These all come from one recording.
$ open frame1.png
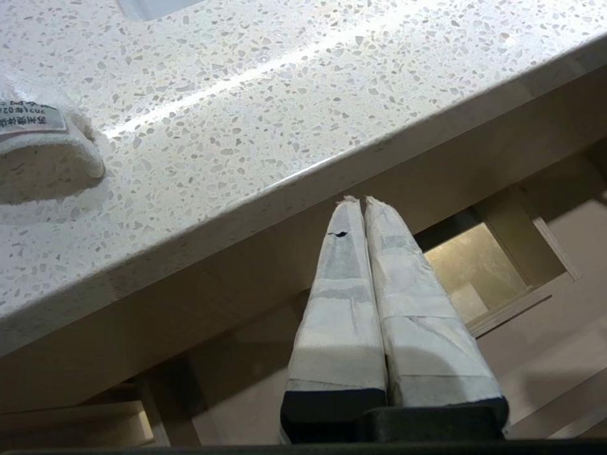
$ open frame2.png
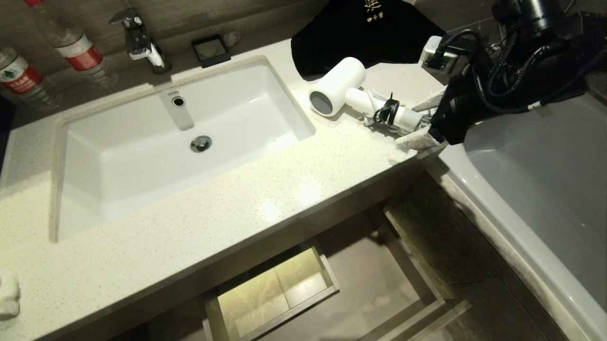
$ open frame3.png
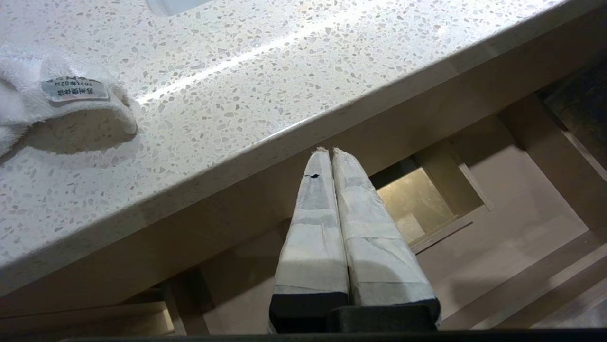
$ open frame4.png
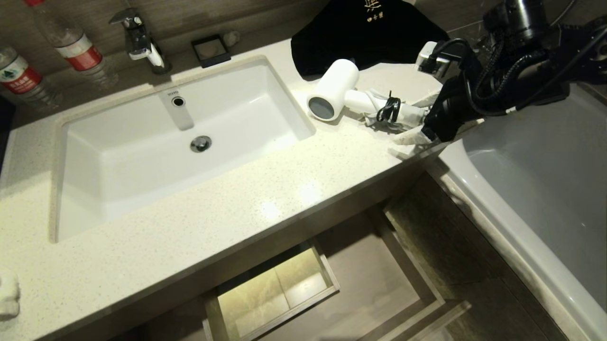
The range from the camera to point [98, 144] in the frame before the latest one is 188 mm.
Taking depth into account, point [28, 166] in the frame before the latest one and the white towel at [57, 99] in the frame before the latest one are 57 mm apart.
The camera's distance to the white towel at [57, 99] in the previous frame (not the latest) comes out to 157 mm.
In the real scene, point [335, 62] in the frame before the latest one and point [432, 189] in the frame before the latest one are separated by 681 mm, point to point.
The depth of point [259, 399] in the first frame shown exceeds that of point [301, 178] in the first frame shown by 493 mm.
